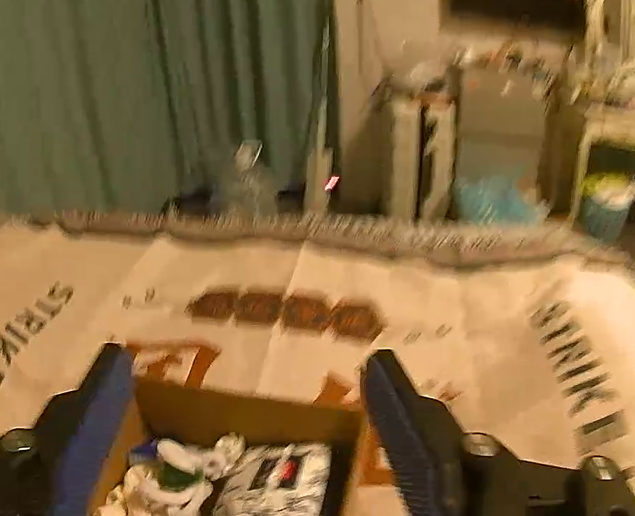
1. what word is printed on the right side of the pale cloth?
it says "strike" in dark capital letters.
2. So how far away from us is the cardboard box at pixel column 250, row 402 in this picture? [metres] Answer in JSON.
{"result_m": 0.358}
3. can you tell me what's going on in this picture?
a gripper with two dark fingers is over an open cardboard box with some items in it, sitting on a printed cream cloth in a cluttered room with curtains behind.
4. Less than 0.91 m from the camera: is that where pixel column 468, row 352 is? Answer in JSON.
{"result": true}
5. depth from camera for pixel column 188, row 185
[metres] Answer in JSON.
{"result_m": 2.394}
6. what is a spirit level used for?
it's used to check whether a surface is perfectly horizontal or vertical.
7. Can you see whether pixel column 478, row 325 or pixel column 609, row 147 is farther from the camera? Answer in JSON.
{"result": "pixel column 609, row 147"}
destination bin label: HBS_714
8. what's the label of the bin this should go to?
it should go to the bin labelled HBS_714.
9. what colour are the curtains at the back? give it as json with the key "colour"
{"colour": "green"}
